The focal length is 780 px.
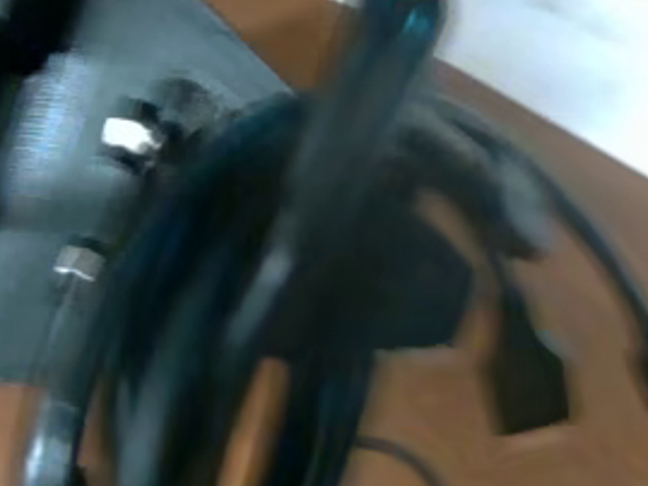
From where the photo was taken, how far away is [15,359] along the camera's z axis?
11.6 cm

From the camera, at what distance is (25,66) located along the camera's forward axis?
10.9cm

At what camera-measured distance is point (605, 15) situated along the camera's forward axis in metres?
0.657

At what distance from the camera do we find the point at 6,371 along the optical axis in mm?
115

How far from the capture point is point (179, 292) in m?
0.098

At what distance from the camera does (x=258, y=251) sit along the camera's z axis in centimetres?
9.9

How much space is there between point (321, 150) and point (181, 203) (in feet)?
0.060

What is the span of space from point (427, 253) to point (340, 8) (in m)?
0.964

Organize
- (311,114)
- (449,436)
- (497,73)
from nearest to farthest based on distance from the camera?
(311,114), (449,436), (497,73)

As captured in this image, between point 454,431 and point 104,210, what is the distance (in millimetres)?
448

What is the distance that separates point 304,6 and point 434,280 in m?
0.976

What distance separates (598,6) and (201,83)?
630mm

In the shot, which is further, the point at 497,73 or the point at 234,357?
the point at 497,73

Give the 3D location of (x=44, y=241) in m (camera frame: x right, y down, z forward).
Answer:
(-0.039, 0.000, 0.115)

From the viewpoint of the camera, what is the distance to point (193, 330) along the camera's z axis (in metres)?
0.097

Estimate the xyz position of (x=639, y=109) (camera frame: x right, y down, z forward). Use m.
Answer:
(0.280, -0.119, 0.671)

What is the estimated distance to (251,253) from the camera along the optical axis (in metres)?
0.099

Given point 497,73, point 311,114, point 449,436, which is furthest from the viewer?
point 497,73

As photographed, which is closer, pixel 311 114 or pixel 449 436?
pixel 311 114

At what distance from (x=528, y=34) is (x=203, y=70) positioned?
70.1cm

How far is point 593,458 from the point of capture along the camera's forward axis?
1.622 ft

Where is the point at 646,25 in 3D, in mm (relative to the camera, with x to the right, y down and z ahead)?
(266, -180, 623)
